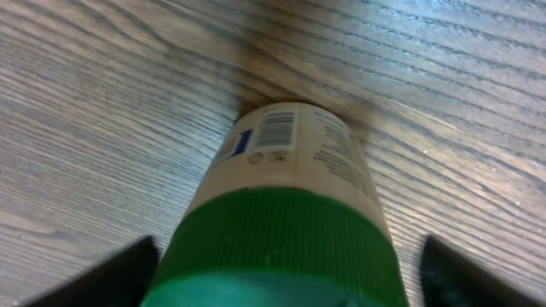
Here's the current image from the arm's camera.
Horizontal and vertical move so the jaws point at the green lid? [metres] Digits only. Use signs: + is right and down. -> (0.001, -0.031)
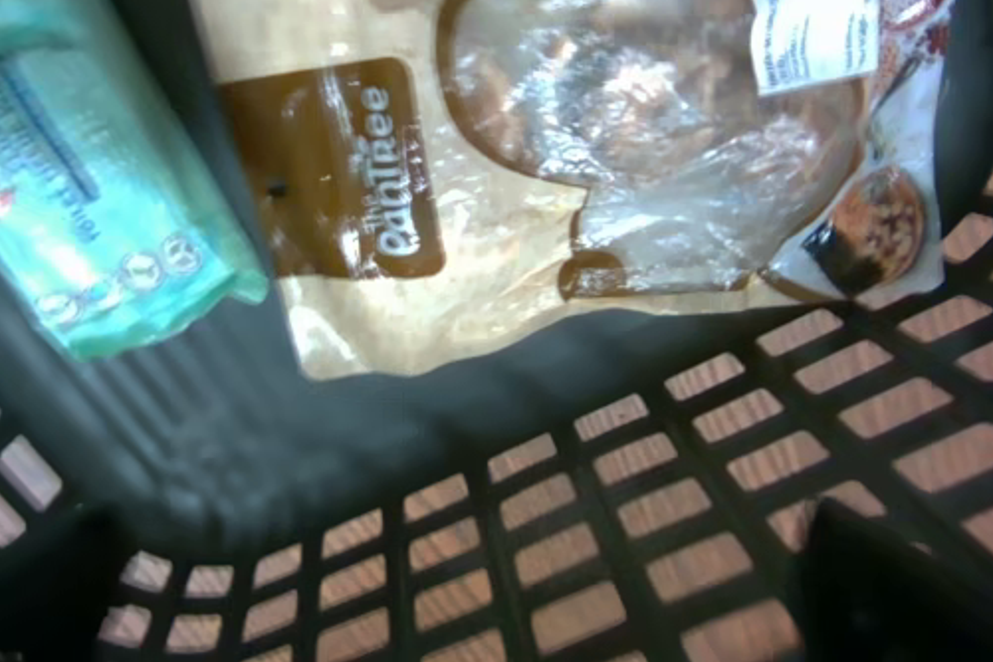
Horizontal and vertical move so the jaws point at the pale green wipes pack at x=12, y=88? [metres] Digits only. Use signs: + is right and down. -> (-0.119, -0.048)
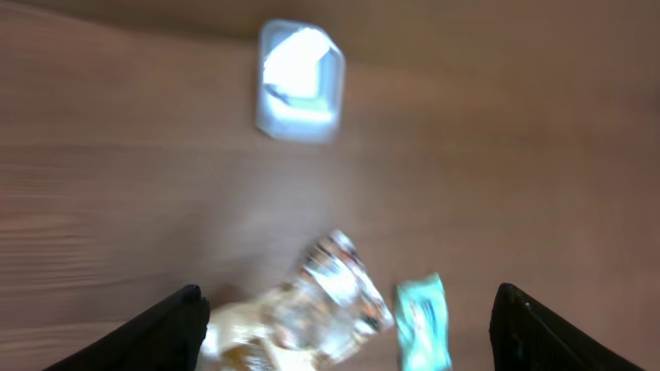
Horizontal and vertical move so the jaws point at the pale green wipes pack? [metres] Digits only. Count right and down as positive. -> (0.129, 0.293)
